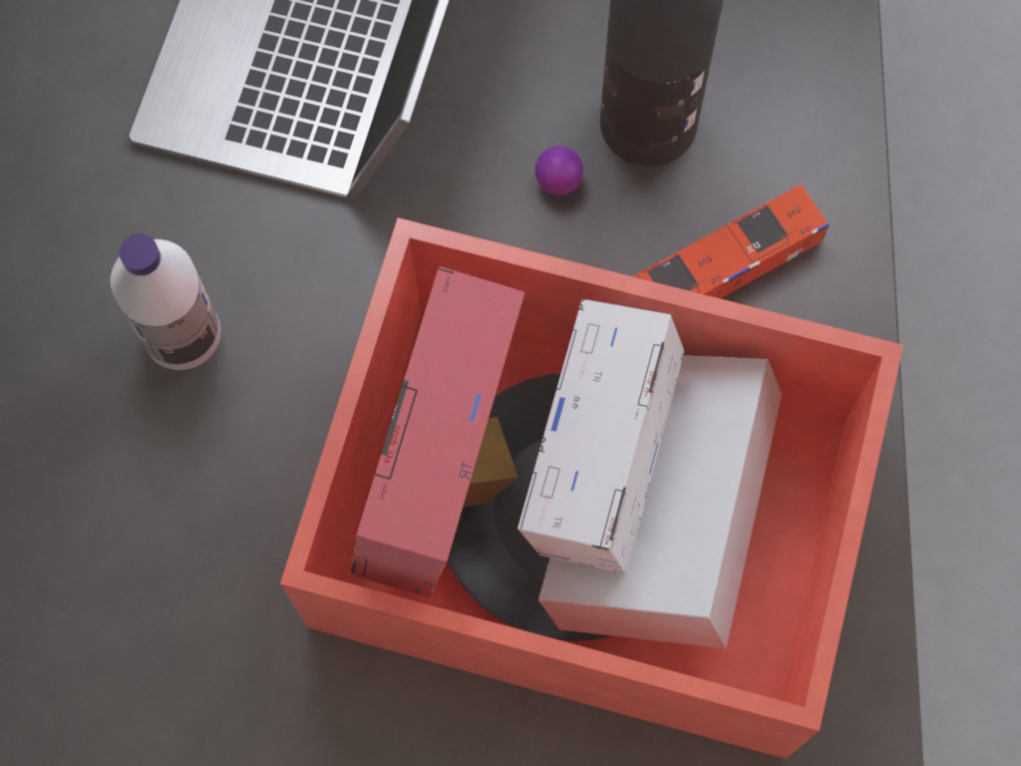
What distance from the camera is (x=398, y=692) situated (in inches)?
56.50

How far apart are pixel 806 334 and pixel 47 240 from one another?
67.4 cm

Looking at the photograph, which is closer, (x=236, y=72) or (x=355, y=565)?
(x=355, y=565)

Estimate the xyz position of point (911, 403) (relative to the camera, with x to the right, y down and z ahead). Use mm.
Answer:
(545, 28, 2411)

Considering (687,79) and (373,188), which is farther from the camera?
(373,188)

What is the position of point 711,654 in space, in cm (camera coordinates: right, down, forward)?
(16.3, 22.0, 144.0)

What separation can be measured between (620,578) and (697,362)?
0.638 feet

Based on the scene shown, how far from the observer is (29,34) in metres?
1.63

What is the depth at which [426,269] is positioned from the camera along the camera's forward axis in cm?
143.3

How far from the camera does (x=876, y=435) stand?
132.4 centimetres

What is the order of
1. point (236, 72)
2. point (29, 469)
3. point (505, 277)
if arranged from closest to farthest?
point (505, 277), point (29, 469), point (236, 72)

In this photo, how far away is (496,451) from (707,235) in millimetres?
273

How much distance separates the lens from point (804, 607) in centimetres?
144.1

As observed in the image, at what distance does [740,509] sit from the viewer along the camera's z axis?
134.5 centimetres

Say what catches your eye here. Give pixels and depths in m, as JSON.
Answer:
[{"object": "ball", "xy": [558, 170], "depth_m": 1.537}, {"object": "bottle", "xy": [165, 302], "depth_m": 1.398}]

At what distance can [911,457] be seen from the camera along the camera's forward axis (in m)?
2.39

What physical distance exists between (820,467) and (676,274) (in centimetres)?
20.2

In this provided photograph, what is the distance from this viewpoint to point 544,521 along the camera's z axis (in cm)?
128.0
